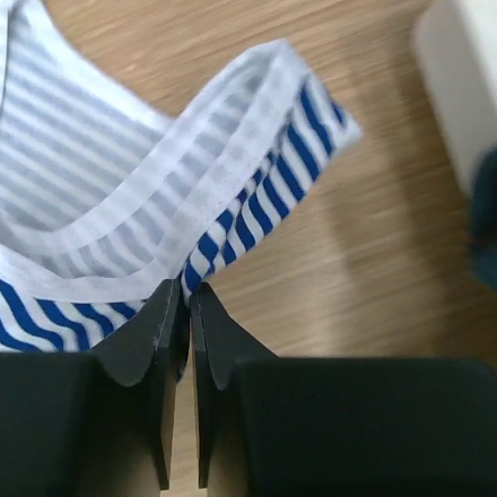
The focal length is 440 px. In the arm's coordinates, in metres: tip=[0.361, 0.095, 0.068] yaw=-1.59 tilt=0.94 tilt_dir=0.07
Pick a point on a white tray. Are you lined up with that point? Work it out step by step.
White tray: at (481, 38)
Spot straight below the gripper: (183, 294)
Gap right in the picture ≈ 0.099 m
Gap up in the picture ≈ 0.086 m
Picture right, in the arm's axes = (cos(yaw), sin(yaw)) = (cos(-1.59), sin(-1.59)) = (-0.019, -1.000)
Picture up, in the arm's axes = (-sin(yaw), cos(yaw)) = (1.000, -0.019)
Move = gap right × picture right + gap up × picture up = 0.099 × (-0.019, -1.000) + 0.086 × (1.000, -0.019) = (0.084, -0.101) m
Target = tip + move = (0.361, 0.095) + (0.084, -0.101) = (0.445, -0.006) m
Length of the move = √(0.084² + (-0.101)²) = 0.131 m
Lined up (within 0.02 m)? 0.131 ≥ 0.02, so no
